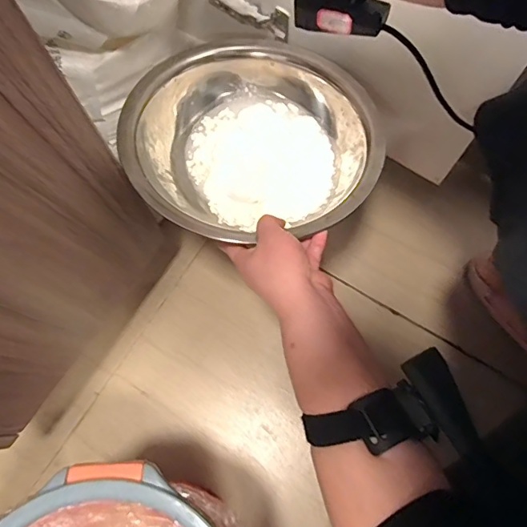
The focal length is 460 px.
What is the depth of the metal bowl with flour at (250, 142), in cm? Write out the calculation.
Edges: (117, 144), (385, 144)
Physical size ≈ 30.2 cm
Size in the image = 385 − 117 = 268 px
Distance from the camera = focal length × physical size ÷ size in the image = 460 × 30.2 ÷ 268 = 51.8 cm
